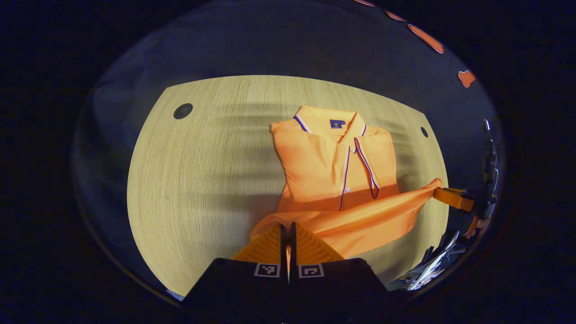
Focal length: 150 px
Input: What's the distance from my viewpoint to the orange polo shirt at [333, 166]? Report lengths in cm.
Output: The orange polo shirt at [333, 166] sits about 27.9 cm away.
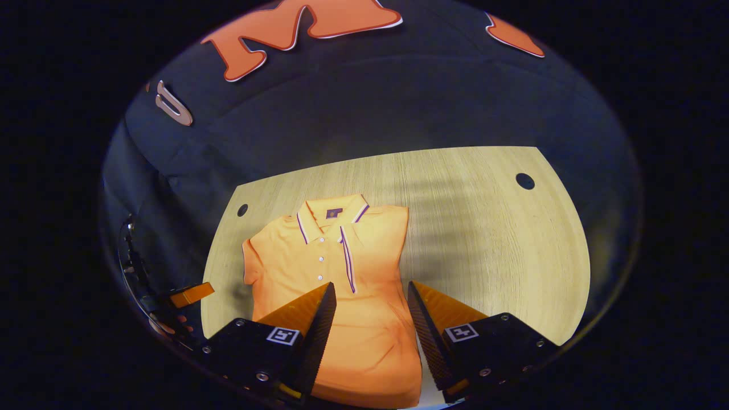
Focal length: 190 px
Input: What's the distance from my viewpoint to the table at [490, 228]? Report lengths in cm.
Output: The table at [490, 228] sits about 28.9 cm away.
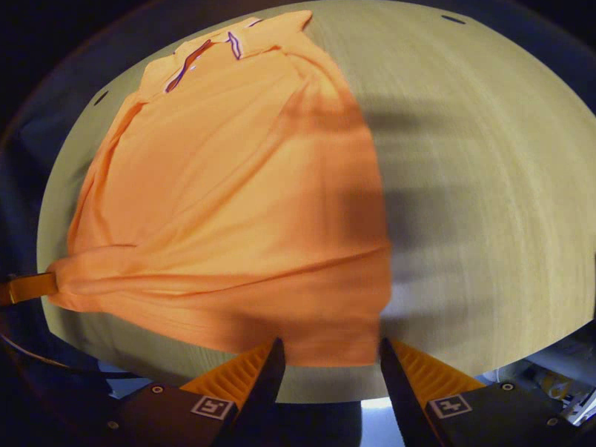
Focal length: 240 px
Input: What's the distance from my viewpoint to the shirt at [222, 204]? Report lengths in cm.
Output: The shirt at [222, 204] sits about 16.1 cm away.
